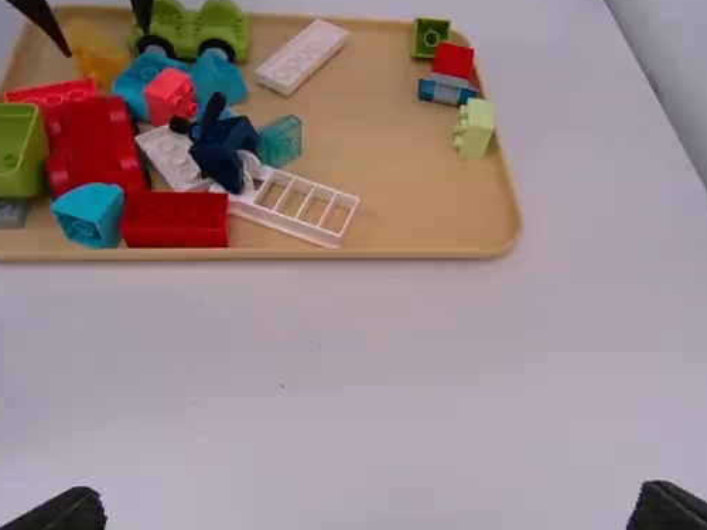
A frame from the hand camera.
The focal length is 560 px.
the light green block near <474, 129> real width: 3.0 cm.
